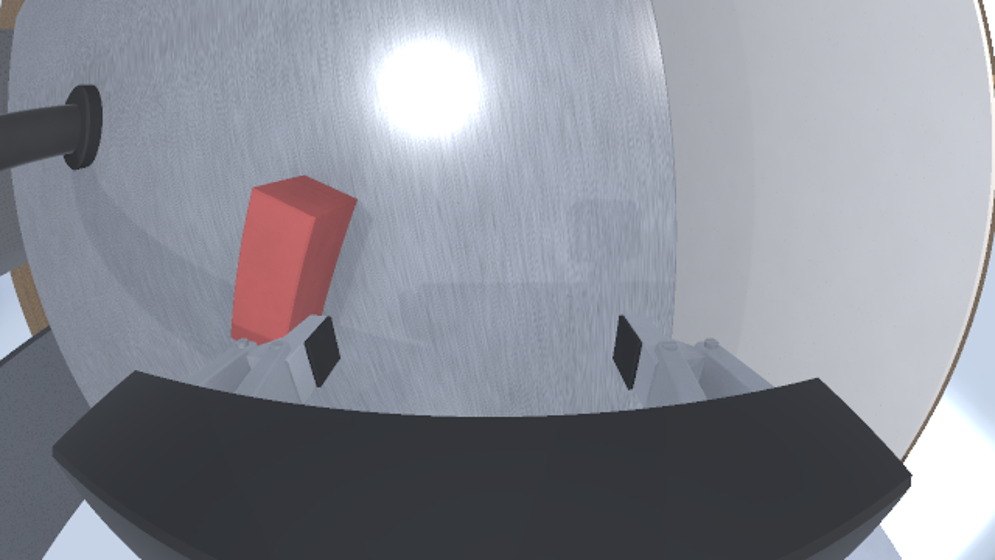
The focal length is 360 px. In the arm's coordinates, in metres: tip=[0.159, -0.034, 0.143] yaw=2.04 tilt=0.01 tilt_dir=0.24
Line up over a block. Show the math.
Block: at (288, 255)
Where the gripper would land: (484, 253)
Error right in the picture ≈ -0.097 m
Error up in the picture ≈ 0.019 m
Picture right, in the arm's axes = (cos(yaw), sin(yaw)) = (cos(2.04), sin(2.04)) = (-0.452, 0.892)
Picture up, in the arm's axes = (-sin(yaw), cos(yaw)) = (-0.892, -0.452)
Move = error right · picture right + error up · picture up = -0.097 · (-0.452, 0.892) + 0.019 · (-0.892, -0.452) = (0.027, -0.095) m
New position = tip + move = (0.159, -0.034) + (0.027, -0.095) = (0.186, -0.129) m
Distance to move = √(0.027² + (-0.095)²) = 0.099 m
Lined up before moving (within 0.02 m)? 0.099 ≥ 0.02, so no
